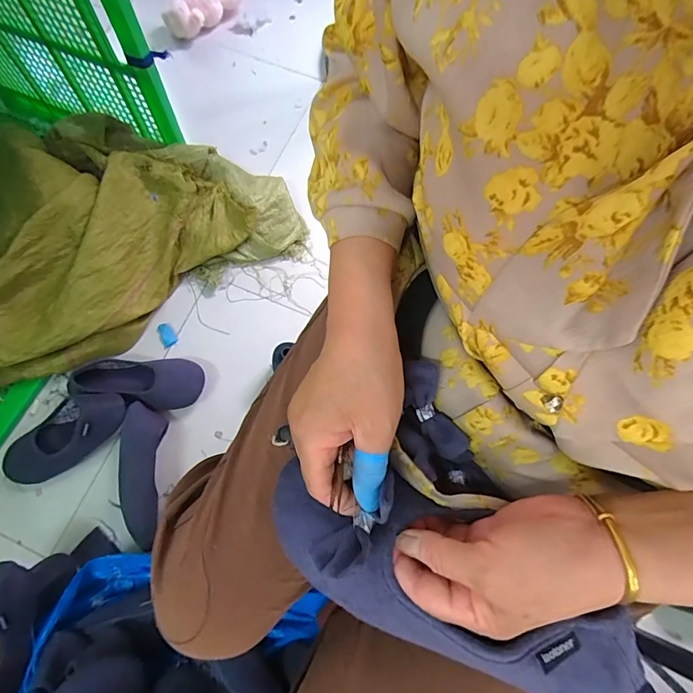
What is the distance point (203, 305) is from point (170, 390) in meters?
0.207

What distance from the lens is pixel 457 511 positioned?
0.308m

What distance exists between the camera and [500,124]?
0.185 meters

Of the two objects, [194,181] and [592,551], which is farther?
[194,181]

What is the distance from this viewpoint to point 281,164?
1.057m

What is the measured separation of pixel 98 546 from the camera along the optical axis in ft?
2.412

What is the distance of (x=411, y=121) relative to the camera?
28.6 cm

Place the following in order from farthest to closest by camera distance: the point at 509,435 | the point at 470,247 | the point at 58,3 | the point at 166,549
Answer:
1. the point at 58,3
2. the point at 166,549
3. the point at 509,435
4. the point at 470,247

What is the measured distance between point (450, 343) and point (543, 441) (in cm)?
8.9

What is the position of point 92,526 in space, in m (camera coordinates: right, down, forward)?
(-0.462, 0.326, 0.754)

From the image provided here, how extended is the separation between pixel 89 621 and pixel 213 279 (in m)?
0.639

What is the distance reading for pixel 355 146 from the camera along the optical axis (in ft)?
0.970

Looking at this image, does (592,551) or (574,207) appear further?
(592,551)

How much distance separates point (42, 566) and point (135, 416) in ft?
0.904

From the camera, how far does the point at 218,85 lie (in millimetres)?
1075

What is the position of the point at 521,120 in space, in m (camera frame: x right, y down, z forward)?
(0.071, -0.094, 0.183)

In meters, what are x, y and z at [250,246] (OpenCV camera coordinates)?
(-0.212, -0.218, 0.918)

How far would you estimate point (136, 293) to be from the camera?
32.79 inches

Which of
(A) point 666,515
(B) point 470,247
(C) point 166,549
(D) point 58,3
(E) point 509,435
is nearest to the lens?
(B) point 470,247

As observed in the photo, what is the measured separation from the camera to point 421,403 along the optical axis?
31.4cm

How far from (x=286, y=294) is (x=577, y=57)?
0.775 meters

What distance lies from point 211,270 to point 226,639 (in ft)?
2.404

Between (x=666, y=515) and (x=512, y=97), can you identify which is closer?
(x=512, y=97)
